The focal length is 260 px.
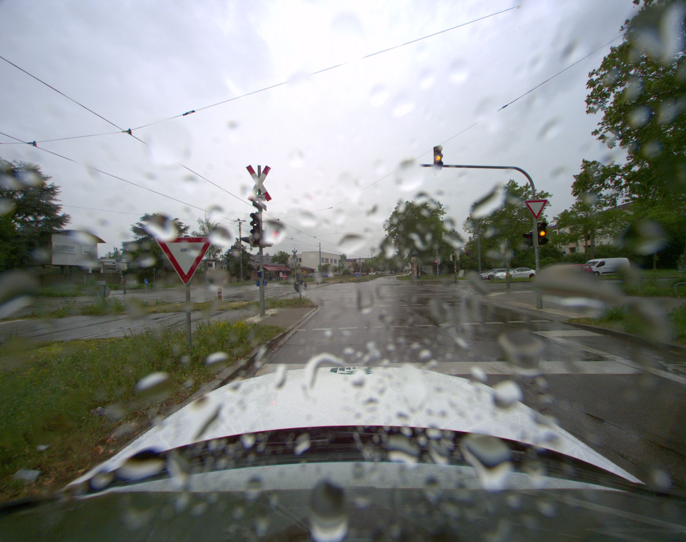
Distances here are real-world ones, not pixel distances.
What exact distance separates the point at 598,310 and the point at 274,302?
1123 cm

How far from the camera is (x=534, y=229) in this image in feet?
125

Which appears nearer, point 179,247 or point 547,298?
point 179,247

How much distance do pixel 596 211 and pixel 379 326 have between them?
4881 centimetres

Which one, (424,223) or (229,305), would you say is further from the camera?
(424,223)

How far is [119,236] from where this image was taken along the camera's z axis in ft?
12.1

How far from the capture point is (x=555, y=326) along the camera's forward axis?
658 centimetres

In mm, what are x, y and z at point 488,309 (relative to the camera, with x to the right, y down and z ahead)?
(5221, 1469, 9555)

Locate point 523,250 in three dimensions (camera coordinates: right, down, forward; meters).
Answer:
(35.67, -3.72, 52.02)

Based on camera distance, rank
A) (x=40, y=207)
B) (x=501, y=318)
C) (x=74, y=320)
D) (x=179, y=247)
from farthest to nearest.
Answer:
(x=40, y=207) > (x=74, y=320) > (x=501, y=318) > (x=179, y=247)

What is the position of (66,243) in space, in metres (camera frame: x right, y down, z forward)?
(-45.25, -4.12, 41.32)

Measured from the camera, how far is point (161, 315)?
384 inches

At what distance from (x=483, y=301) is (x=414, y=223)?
39892mm

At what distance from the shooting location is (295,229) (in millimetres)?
9374

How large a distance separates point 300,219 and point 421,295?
351 inches

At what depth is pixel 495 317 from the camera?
7.92 m

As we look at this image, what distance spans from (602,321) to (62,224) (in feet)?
197

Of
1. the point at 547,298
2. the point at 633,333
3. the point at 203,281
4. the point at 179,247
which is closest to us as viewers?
the point at 179,247

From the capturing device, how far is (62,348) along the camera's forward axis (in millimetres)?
5437

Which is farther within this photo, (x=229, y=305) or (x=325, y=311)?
(x=229, y=305)

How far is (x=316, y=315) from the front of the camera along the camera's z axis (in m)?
8.87

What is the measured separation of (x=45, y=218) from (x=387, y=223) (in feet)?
185

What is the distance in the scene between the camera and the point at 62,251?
4054 cm
